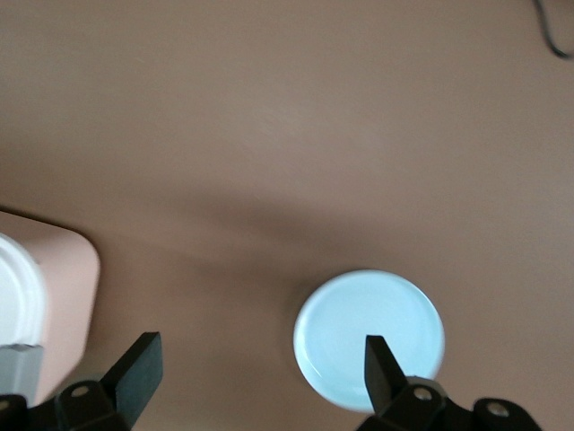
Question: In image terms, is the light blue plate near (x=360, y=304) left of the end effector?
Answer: No

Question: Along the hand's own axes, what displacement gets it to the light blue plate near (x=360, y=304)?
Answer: Right by 104 mm, down by 84 mm and forward by 269 mm

